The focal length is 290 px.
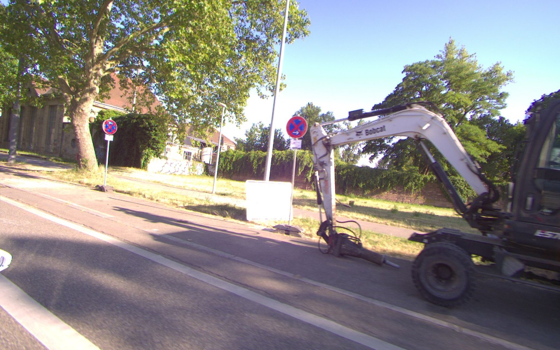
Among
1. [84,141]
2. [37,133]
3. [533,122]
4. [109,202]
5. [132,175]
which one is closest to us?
[533,122]

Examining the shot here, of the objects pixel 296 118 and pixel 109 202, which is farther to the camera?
pixel 109 202

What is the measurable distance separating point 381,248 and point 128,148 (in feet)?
93.2

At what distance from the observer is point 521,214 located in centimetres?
376

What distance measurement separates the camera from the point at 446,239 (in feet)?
15.3

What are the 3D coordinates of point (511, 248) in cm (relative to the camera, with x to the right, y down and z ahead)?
(340, 94, 425)

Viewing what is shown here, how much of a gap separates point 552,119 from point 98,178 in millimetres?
17363

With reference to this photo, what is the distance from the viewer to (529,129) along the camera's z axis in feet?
11.8

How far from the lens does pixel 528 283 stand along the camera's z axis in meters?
5.43

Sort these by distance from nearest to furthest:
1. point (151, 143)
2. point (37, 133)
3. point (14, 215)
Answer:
point (14, 215) < point (151, 143) < point (37, 133)

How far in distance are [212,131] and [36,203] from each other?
47.7ft

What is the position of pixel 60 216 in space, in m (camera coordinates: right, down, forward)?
(-5.57, 0.83, 7.27)

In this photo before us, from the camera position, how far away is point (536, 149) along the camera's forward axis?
370cm

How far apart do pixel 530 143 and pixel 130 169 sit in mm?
29505

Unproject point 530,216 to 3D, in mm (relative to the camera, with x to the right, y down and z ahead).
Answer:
(3222, 418, 3714)

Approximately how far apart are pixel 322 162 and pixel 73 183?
13187 mm

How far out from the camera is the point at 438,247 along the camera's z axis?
4.05m

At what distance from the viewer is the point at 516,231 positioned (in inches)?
149

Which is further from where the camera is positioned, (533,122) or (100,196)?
(100,196)

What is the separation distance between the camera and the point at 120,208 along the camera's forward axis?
29.2 feet

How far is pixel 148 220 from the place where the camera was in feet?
25.3

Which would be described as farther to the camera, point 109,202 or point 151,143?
point 151,143

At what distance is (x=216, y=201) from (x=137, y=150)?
20033mm
